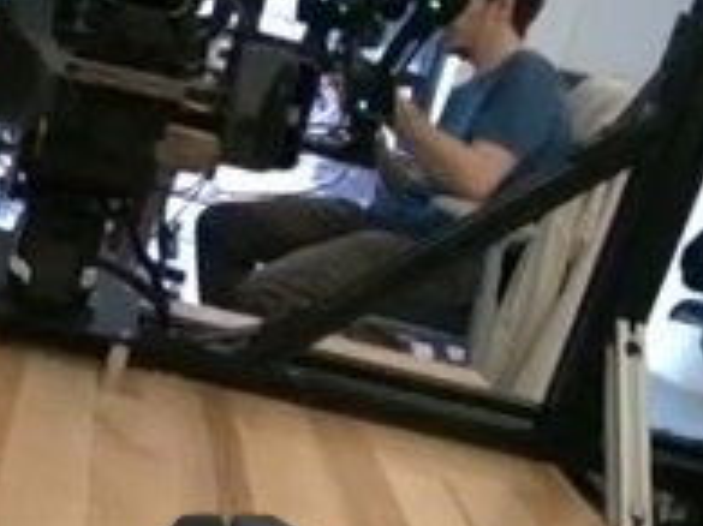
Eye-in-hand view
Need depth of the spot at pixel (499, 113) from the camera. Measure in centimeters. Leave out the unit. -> 243.5
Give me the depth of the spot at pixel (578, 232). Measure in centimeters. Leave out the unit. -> 81.6
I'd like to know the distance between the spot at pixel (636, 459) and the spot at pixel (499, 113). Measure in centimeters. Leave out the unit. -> 172.4
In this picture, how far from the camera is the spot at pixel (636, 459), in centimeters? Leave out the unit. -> 76.5
